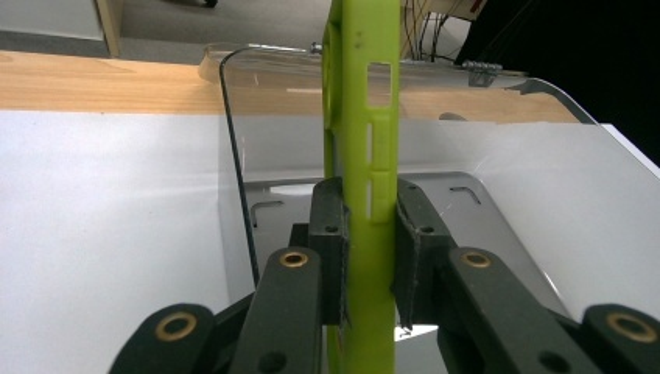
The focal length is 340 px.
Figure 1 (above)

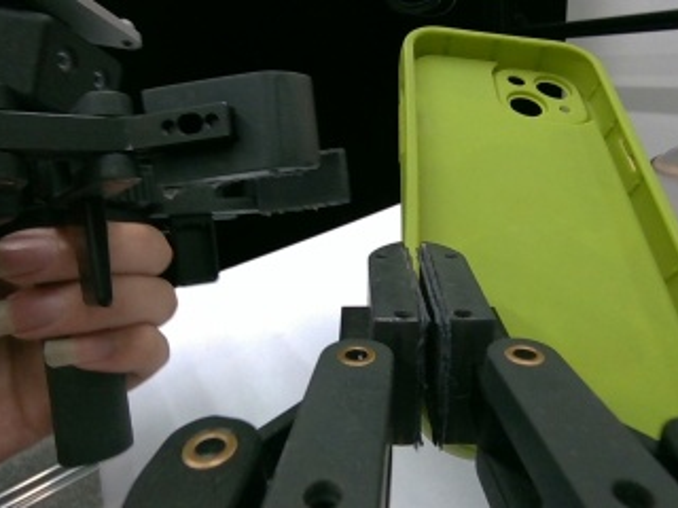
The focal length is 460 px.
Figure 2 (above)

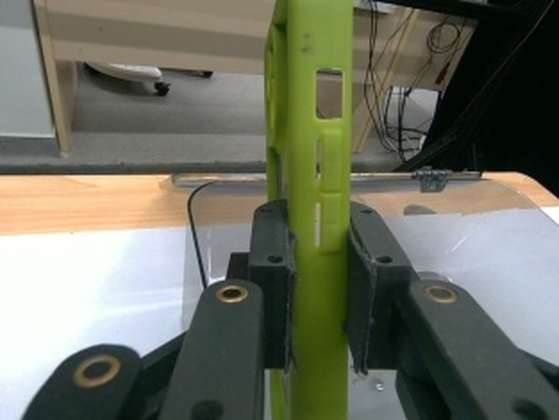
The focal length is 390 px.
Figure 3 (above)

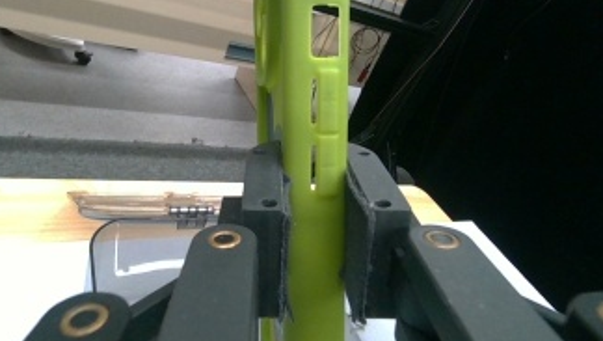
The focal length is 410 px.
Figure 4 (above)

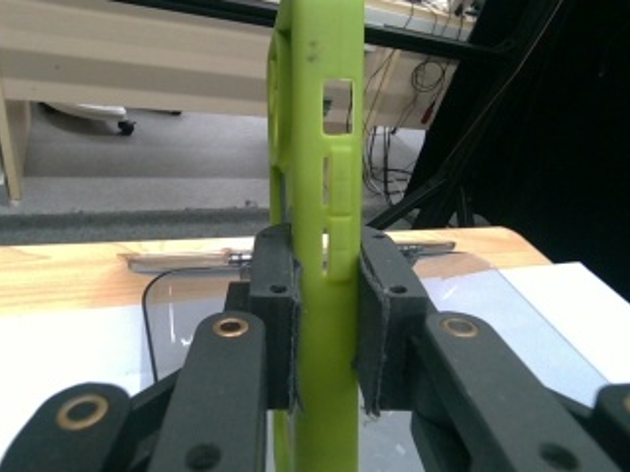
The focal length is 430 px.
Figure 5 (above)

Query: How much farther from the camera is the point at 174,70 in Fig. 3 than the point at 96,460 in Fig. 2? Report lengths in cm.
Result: 184.4
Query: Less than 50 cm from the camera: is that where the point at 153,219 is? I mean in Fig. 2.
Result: yes
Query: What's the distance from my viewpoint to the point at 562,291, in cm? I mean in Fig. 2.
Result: 12.2
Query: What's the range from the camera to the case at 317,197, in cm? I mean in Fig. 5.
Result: 9.1
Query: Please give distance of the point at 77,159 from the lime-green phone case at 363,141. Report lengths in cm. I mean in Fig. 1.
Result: 20.4
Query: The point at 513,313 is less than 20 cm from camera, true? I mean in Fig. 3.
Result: no
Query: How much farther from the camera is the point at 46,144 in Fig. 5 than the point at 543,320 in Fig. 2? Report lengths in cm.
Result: 141.4
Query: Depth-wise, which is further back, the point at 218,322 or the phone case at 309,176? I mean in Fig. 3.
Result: phone case at 309,176
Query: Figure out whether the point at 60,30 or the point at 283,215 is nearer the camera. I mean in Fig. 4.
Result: point at 283,215
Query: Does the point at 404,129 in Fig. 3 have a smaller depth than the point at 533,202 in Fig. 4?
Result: no
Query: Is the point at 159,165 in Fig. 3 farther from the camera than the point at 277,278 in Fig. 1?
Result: yes
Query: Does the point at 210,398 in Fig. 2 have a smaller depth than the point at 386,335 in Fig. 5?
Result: no
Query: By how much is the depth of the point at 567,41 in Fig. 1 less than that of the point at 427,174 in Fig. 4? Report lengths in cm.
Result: 46.4
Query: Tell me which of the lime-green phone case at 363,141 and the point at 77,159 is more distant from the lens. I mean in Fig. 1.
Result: point at 77,159
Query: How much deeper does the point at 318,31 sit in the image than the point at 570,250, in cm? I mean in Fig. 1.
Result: 152.3
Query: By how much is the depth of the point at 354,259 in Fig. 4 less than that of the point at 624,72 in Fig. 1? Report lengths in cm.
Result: 104.0
